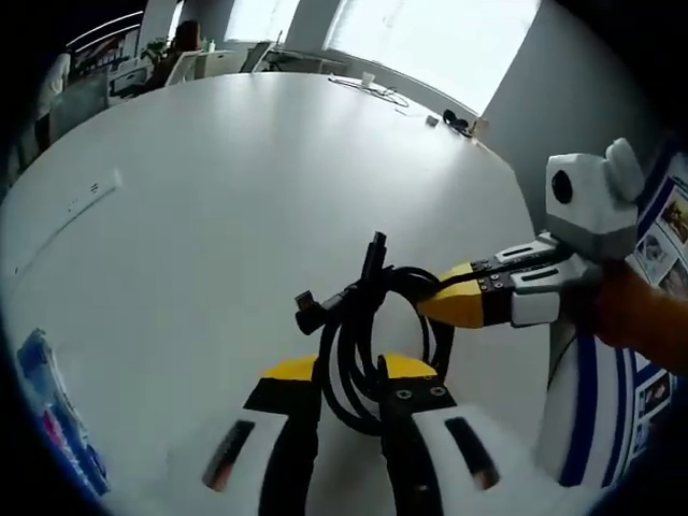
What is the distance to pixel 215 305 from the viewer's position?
13.9cm

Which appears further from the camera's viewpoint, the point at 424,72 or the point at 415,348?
the point at 424,72

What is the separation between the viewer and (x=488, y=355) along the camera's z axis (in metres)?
0.187

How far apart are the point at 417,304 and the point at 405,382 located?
0.074 m

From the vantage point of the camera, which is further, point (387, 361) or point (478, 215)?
point (478, 215)

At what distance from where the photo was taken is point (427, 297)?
0.471 ft

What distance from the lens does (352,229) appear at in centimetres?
23.1

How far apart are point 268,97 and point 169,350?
1.915ft

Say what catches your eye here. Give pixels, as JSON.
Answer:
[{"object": "coiled black cable", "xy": [360, 333]}]

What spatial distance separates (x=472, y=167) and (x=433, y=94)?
1.492m

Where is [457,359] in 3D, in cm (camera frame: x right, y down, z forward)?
(9.8, 9.4, 17.4)

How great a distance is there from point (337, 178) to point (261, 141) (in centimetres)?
13.7

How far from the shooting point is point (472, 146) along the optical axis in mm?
872

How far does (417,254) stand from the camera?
24.3 centimetres

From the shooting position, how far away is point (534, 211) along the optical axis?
145.8 cm

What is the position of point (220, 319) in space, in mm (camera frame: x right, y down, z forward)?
(-90, 44, 135)

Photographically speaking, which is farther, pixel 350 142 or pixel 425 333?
pixel 350 142

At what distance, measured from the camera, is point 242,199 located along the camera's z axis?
0.209 m
